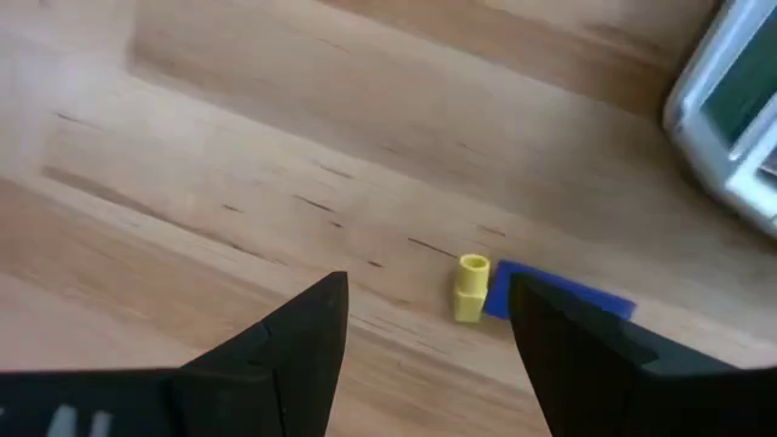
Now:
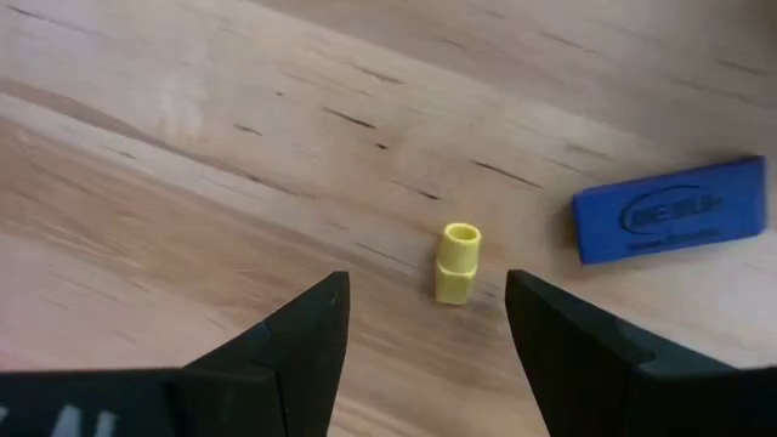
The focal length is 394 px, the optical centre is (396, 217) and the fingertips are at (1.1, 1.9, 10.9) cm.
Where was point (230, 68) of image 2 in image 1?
[220, 163]
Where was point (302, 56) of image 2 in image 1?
[278, 155]
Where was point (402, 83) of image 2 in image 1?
[353, 178]
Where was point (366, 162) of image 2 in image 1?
[325, 236]
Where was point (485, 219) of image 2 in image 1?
[417, 281]
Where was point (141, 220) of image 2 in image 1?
[143, 277]
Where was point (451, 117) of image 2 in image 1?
[391, 204]
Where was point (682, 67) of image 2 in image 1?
[567, 172]
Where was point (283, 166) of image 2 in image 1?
[259, 238]
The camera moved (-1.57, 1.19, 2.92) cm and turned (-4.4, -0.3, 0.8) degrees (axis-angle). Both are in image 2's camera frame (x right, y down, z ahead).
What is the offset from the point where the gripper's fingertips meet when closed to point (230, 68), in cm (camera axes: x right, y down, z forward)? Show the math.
Same point in image 1: (220, 163)
Lens distortion: small
Without the rotation = (220, 163) rotated by (4.4, 0.3, -0.8) degrees = (219, 134)
Shift in y = 134 − 68 = 66 px
Pixels from centre = 134 − 217 = -83 px
Depth = (focal length × move down − pixels from centre × move ahead) / shift = (394 × 1.19 − (-83) × 2.92) / 66 = (468.86 − (-242.36)) / 66 = 711.22 / 66 = 10.8 cm
Right of the camera = (x − centre x) × depth / focal length = (230 − 396) × 10.8 / 394 = -4.6 cm
Down from the camera = (y − centre y) × depth / focal length = (68 − 217) × 10.8 / 394 = -4.1 cm
From the fingertips = (right, down, depth) − fingertips = (-4.6, -4.1, 10.8) − (1.1, 1.9, 10.9) = (-5.7, -6.0, -0.1) cm
If I closed now, would that point be between the fingertips? no
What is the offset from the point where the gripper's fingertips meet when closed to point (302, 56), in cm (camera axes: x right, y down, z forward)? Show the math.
Same point in image 1: (278, 155)
Lens distortion: small
Without the rotation = (278, 155) rotated by (4.4, 0.3, -0.8) degrees = (277, 125)
Shift in y = 125 − 56 = 69 px
Pixels from centre = 125 − 217 = -92 px
Depth = (focal length × move down − pixels from centre × move ahead) / shift = (394 × 1.19 − (-92) × 2.92) / 69 = (468.86 − (-268.64)) / 69 = 737.5 / 69 = 10.7 cm
Right of the camera = (x − centre x) × depth / focal length = (302 − 396) × 10.7 / 394 = -2.6 cm
Down from the camera = (y − centre y) × depth / focal length = (56 − 217) × 10.7 / 394 = -4.4 cm
From the fingertips = (right, down, depth) − fingertips = (-2.6, -4.4, 10.7) − (1.1, 1.9, 10.9) = (-3.7, -6.3, -0.2) cm
If I closed now, would that point be between the fingertips? no
